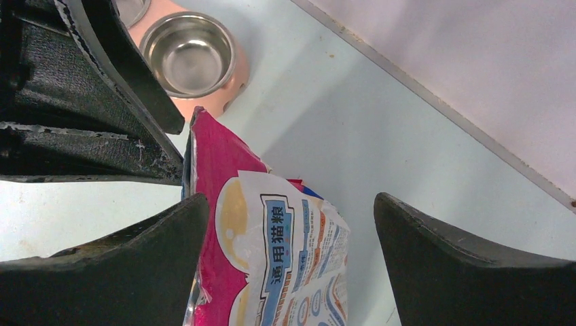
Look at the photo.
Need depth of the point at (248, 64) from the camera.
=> 46.9 centimetres.
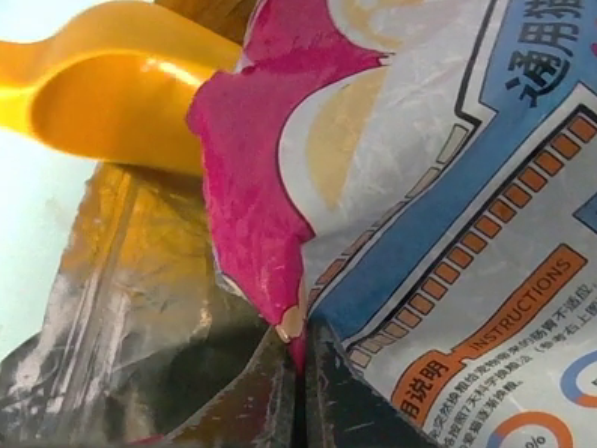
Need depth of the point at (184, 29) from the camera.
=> 20.3 centimetres.
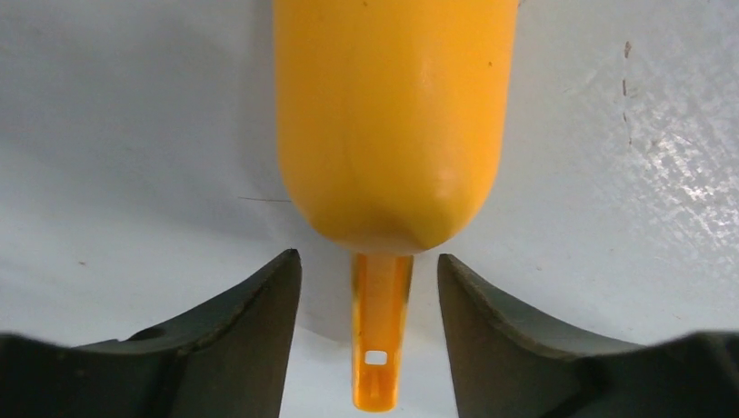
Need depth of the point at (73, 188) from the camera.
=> 14.7 centimetres.
